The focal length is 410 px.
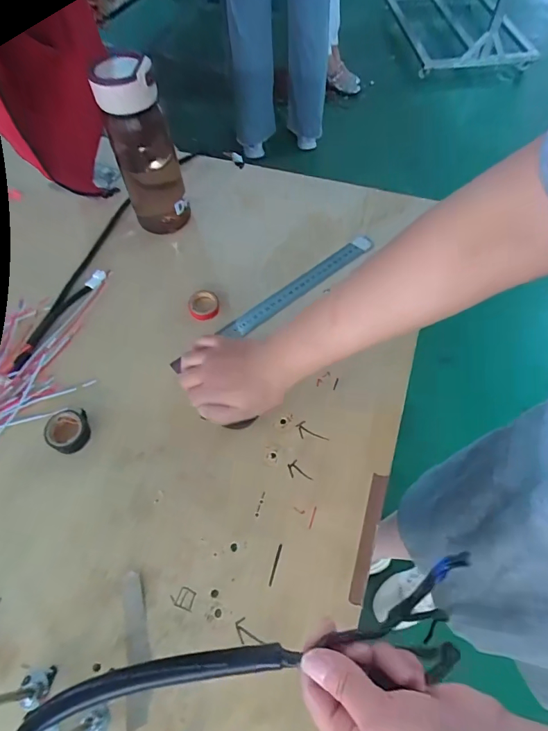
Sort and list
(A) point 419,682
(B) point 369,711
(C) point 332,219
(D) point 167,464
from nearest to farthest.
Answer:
1. (B) point 369,711
2. (A) point 419,682
3. (D) point 167,464
4. (C) point 332,219

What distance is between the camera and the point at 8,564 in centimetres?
38.6

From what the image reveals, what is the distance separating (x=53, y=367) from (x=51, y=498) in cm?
15.5

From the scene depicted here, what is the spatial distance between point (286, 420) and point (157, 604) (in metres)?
0.21

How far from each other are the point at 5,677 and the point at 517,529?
0.51 meters

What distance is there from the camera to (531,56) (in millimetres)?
2063

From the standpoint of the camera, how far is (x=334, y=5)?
184.0cm

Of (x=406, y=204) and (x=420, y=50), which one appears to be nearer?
(x=406, y=204)

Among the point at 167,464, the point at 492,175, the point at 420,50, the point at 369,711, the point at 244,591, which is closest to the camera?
the point at 369,711

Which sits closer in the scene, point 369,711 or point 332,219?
point 369,711

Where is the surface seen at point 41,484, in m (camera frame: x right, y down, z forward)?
(-0.236, 0.121, 0.420)

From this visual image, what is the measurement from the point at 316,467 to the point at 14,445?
321 millimetres

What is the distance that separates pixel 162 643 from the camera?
1.142ft

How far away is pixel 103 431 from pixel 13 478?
9.6cm

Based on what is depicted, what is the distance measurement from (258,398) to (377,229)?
352 millimetres

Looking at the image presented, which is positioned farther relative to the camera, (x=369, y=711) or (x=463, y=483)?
(x=463, y=483)

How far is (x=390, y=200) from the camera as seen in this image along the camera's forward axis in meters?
0.62

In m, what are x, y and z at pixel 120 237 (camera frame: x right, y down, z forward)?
(-0.227, -0.189, 0.609)

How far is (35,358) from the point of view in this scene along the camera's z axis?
497 mm

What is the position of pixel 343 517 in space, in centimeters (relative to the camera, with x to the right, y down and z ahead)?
(6.7, 14.6, 39.9)

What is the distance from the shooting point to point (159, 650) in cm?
34.5

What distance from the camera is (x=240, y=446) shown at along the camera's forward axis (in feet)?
1.44

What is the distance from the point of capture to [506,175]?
0.918ft
